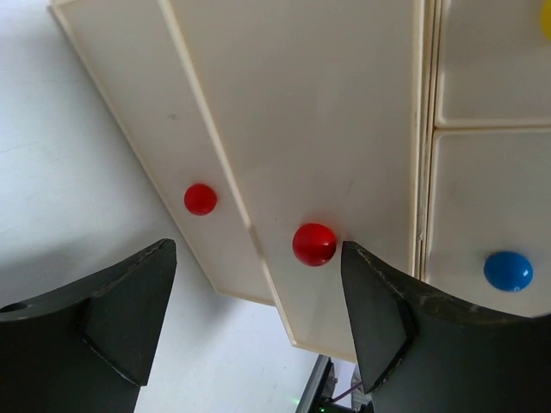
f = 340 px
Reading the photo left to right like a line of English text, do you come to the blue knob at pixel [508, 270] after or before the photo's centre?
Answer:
After
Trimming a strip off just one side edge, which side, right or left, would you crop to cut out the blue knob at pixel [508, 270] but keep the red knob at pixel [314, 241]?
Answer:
Right
